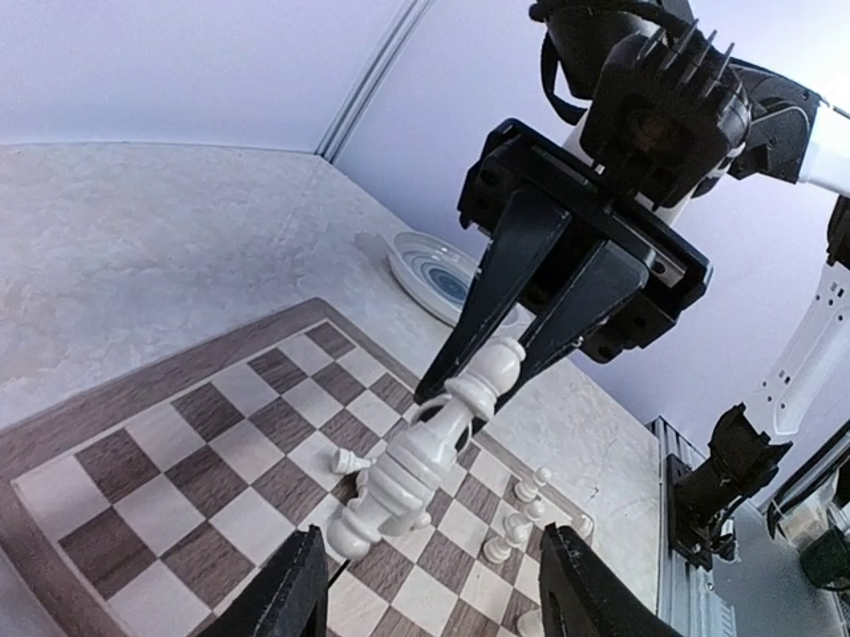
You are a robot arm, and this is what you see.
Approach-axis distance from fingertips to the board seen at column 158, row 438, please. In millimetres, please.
87 mm ahead.
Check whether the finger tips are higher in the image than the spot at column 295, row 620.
Yes.
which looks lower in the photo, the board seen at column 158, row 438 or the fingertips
The fingertips are lower in the photo.
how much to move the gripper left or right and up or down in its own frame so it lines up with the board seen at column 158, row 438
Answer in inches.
You'd move 5.0 in left and 1.9 in down.
